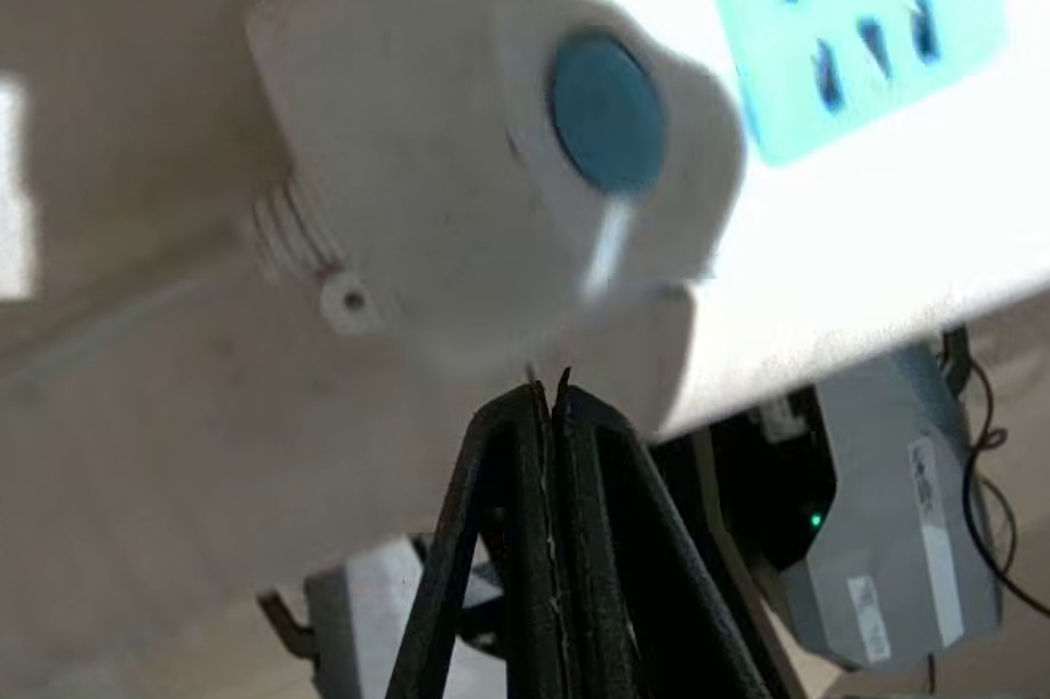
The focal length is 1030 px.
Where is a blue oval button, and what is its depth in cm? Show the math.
Pixel: (606, 113)
Opposite edges: (551, 127), (660, 100)
Size in pixels = sqrt((660 - 551)^2 + (127 - 100)^2) = 112 px
True size: about 1.5 cm
Depth = focal length * true size / size in pixels = 1030 * 1.5 / 112 = 13.8 cm
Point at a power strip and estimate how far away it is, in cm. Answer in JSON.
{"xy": [995, 173], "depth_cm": 16.9}
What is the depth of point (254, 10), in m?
0.132
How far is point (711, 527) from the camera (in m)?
0.743
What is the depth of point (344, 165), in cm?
13.3
